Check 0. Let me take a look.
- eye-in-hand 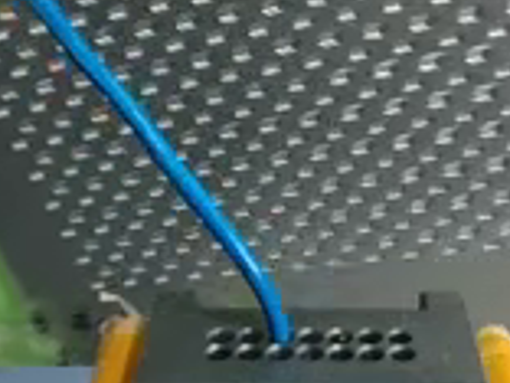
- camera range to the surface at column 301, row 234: 0.504 m
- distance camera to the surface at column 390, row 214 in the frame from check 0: 0.484 m
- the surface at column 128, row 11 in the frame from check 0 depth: 0.439 m
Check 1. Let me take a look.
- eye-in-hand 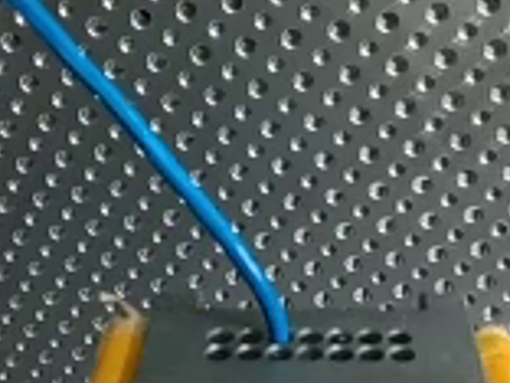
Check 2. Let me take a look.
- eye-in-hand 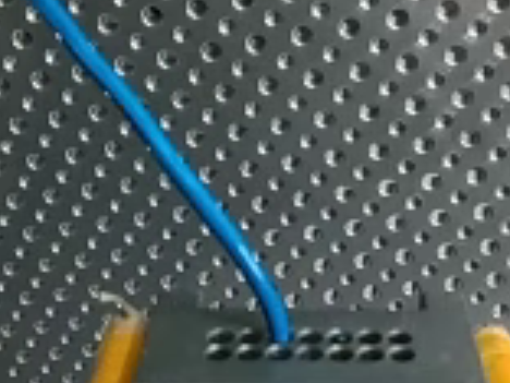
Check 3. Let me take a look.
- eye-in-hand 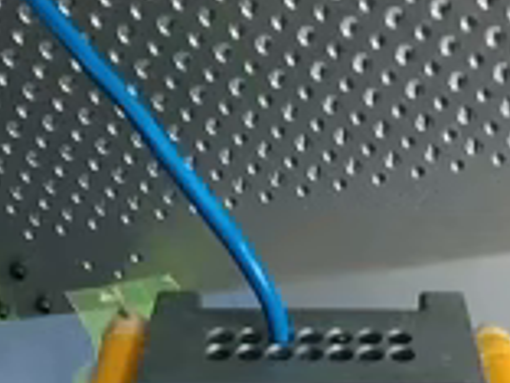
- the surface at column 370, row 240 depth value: 0.525 m
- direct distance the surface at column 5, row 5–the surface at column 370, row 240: 0.219 m
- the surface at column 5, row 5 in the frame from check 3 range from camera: 0.454 m
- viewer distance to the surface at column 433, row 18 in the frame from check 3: 0.426 m
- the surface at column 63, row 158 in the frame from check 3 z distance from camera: 0.514 m
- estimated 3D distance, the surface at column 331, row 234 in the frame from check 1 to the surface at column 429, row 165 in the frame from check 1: 0.060 m
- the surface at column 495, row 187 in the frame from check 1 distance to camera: 0.432 m
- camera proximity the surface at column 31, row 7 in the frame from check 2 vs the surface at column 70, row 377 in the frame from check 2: The surface at column 31, row 7 in the frame from check 2
